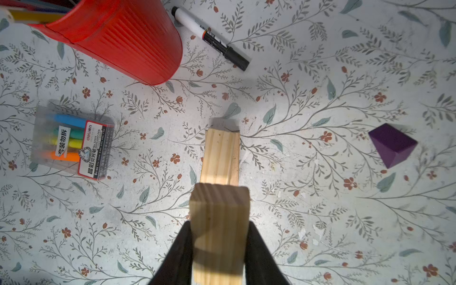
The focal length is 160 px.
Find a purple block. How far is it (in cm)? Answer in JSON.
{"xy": [395, 145], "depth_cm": 21.5}
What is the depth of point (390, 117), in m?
0.23
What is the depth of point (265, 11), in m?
0.25
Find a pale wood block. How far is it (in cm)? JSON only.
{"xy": [219, 203], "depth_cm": 7.6}
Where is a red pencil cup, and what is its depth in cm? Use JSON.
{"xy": [124, 32], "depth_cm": 15.6}
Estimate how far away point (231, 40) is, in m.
0.26
